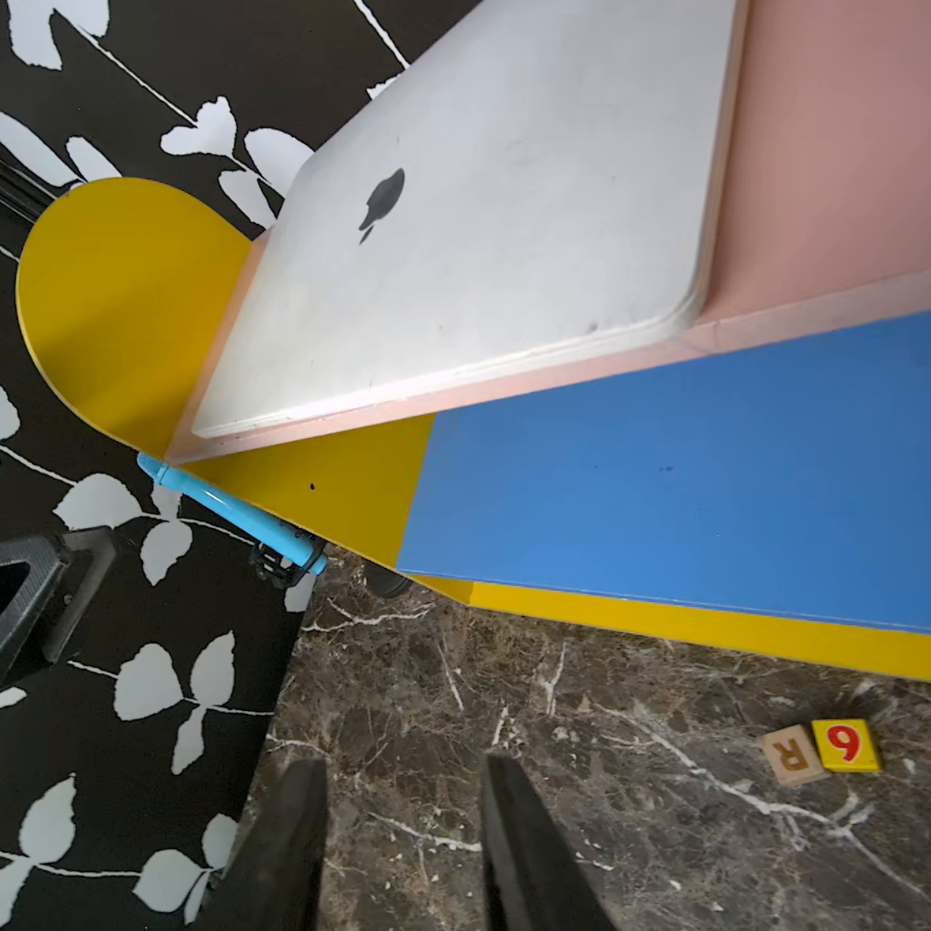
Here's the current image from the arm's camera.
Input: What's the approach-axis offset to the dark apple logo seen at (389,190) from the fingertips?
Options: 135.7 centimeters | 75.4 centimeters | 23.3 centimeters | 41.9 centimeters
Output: 23.3 centimeters
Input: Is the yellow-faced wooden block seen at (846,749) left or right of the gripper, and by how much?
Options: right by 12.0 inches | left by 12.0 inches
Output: right by 12.0 inches
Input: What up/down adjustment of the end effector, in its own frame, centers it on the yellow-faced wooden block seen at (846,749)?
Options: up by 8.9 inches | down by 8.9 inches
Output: down by 8.9 inches
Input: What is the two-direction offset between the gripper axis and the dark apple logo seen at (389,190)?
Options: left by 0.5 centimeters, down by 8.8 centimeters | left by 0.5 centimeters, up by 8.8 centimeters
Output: left by 0.5 centimeters, up by 8.8 centimeters
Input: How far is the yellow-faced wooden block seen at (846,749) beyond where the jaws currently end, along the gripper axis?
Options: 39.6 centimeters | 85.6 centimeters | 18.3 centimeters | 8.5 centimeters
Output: 18.3 centimeters
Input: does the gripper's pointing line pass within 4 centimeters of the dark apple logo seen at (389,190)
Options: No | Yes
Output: No
